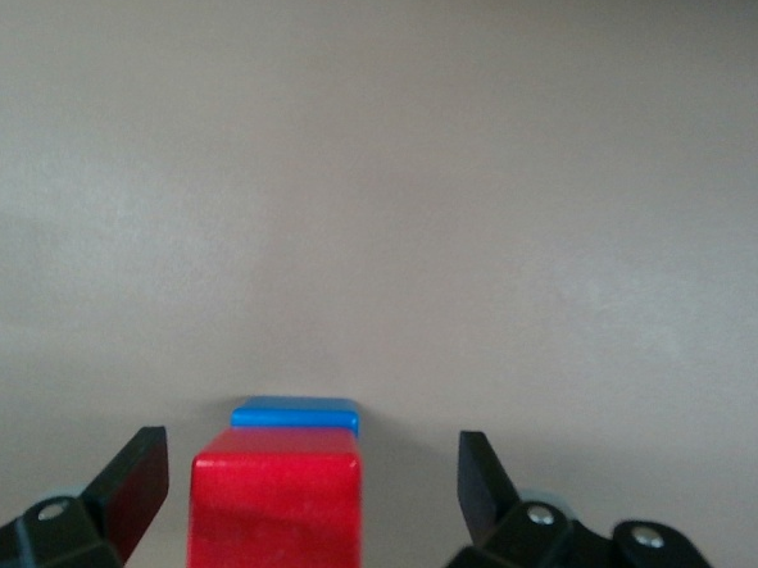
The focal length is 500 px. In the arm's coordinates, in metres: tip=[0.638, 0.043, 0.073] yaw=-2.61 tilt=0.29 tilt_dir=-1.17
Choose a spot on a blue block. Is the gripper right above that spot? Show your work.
Blue block: pixel (296, 414)
Spot straight below the gripper: (318, 443)
Error right in the picture ≈ -0.009 m
Error up in the picture ≈ 0.006 m
Picture right, in the arm's axes = (cos(yaw), sin(yaw)) = (cos(-2.61), sin(-2.61)) = (-0.862, -0.507)
Picture up, in the arm's axes = (-sin(yaw), cos(yaw)) = (0.507, -0.862)
Move = error right × picture right + error up × picture up = -0.009 × (-0.862, -0.507) + 0.006 × (0.507, -0.862) = (0.011, -0.001) m
Goal = tip + move = (0.638, 0.043) + (0.011, -0.001) = (0.649, 0.042) m
Length of the move = √(0.011² + (-0.001)²) = 0.011 m
Lined up (within 0.02 m)? 0.011 < 0.02, so yes
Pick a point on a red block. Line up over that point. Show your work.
Red block: pixel (278, 504)
Spot straight below the gripper: (318, 443)
Error right in the picture ≈ -0.011 m
Error up in the picture ≈ -0.013 m
Picture right, in the arm's axes = (cos(yaw), sin(yaw)) = (cos(-2.61), sin(-2.61)) = (-0.862, -0.507)
Picture up, in the arm's axes = (-sin(yaw), cos(yaw)) = (0.507, -0.862)
Move = error right × picture right + error up × picture up = -0.011 × (-0.862, -0.507) + (-0.013) × (0.507, -0.862) = (0.003, 0.017) m
Goal = tip + move = (0.638, 0.043) + (0.003, 0.017) = (0.641, 0.060) m
Length of the move = √(0.003² + 0.017²) = 0.017 m
Already lined up (within 0.02 m)? 0.017 < 0.02, so yes
